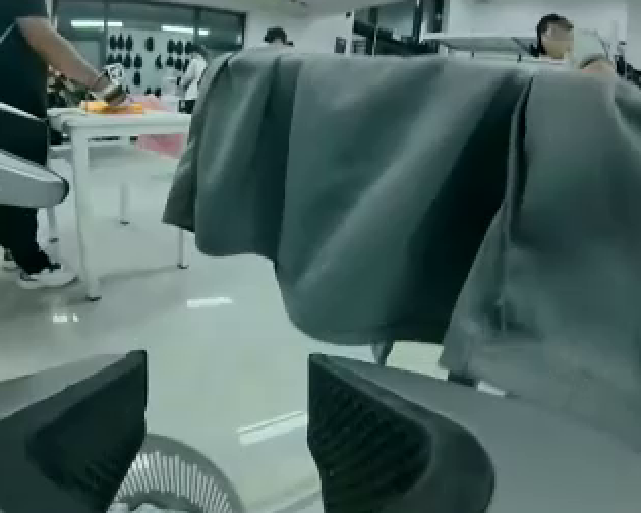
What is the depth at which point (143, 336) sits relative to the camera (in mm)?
1029

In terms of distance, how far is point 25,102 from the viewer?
686 mm

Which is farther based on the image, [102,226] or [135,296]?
[102,226]

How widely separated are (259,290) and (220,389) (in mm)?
620

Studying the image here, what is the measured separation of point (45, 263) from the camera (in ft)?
3.448

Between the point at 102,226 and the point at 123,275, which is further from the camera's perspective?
the point at 102,226

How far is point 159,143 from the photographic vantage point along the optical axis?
2554 millimetres

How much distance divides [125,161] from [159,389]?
3.083ft

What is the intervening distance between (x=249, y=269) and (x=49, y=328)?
1016mm

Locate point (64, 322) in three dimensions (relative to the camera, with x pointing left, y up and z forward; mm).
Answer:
(970, -304, 925)

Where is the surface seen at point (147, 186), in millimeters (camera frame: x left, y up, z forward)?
(1561, 627, 2433)

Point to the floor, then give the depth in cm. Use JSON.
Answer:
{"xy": [182, 304], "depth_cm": 125.4}

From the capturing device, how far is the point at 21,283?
951 mm

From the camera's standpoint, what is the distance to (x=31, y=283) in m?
0.974

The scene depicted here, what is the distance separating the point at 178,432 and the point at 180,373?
224mm

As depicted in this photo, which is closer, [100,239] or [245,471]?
[245,471]

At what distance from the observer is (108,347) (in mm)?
930

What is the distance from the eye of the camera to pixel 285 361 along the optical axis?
1150 millimetres
